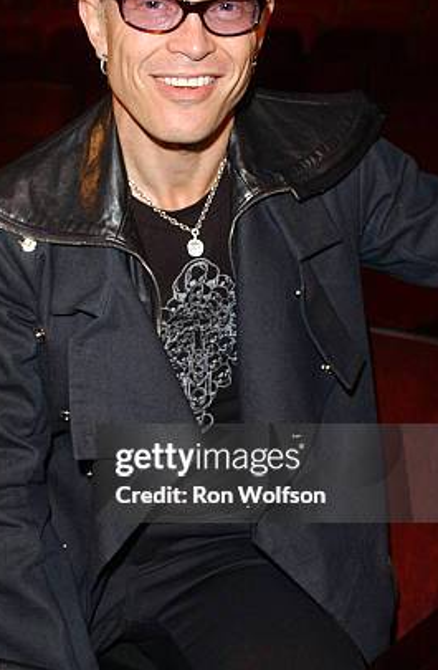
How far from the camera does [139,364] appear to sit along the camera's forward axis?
1.20 metres

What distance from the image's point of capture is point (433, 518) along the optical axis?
52.2 inches

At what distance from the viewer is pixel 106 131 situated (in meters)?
1.26

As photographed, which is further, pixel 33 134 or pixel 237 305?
pixel 33 134

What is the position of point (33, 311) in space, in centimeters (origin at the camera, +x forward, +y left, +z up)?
(121, 20, 3)

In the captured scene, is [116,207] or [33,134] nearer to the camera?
[116,207]

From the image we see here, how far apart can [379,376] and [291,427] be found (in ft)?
0.68

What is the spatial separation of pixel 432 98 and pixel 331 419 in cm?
177

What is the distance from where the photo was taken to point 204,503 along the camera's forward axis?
4.13ft

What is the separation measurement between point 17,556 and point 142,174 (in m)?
0.45

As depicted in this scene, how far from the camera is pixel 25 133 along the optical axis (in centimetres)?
328

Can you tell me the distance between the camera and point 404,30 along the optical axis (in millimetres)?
4810

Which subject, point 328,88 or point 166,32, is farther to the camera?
point 328,88

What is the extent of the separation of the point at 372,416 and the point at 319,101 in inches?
15.3

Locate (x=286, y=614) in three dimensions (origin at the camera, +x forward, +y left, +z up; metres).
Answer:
(1.18, -0.07, -0.29)

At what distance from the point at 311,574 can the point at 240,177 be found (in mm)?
446

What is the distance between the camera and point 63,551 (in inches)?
49.9

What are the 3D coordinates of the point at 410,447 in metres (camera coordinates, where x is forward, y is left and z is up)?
(1.35, -0.23, -0.14)

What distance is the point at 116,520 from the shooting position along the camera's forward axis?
1218mm

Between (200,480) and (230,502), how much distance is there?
0.04 meters

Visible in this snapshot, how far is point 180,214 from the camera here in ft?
4.17
